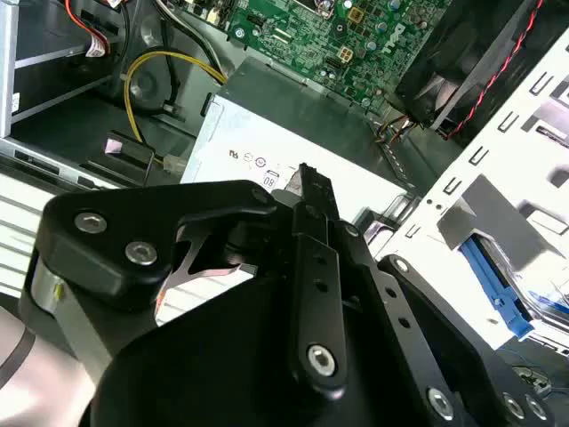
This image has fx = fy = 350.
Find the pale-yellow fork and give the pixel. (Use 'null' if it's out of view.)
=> null
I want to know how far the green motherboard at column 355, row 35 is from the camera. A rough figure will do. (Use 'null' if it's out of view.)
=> The distance from the camera to the green motherboard at column 355, row 35 comes out to 30 centimeters.
